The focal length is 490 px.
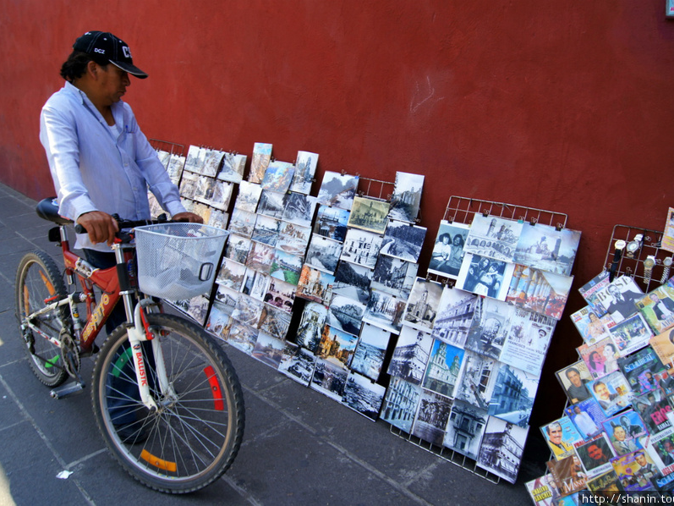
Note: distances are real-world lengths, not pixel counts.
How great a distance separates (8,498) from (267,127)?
2.60 meters

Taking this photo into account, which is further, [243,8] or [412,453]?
[243,8]

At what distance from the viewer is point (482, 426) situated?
94.1 inches

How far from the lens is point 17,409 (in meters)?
2.68

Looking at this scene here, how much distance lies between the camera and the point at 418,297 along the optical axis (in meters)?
2.64

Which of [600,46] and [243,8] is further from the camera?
[243,8]

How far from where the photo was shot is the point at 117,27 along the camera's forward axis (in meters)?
4.98

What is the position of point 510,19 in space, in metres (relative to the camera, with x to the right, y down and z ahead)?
(0.84, -1.14, 2.38)

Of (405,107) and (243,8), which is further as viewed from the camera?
(243,8)

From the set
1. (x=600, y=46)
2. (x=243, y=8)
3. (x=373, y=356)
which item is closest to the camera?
(x=600, y=46)

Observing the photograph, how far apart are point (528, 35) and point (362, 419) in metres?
2.16

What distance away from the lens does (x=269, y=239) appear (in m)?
3.37

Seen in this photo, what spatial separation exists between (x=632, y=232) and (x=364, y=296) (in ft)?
4.59

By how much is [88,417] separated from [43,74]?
5398 mm

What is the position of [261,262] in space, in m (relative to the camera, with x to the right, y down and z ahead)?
(-0.52, 0.07, 3.41)

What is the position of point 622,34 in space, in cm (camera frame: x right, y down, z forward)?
(124, -95, 211)

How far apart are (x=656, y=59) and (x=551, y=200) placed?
0.72 metres

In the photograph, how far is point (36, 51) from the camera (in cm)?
640

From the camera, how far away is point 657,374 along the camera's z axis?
1.97 metres

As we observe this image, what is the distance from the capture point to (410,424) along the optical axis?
8.51 ft

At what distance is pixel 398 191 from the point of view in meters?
2.83

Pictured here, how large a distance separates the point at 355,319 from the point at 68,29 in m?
5.19

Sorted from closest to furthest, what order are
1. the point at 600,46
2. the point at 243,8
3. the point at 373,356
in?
the point at 600,46 < the point at 373,356 < the point at 243,8
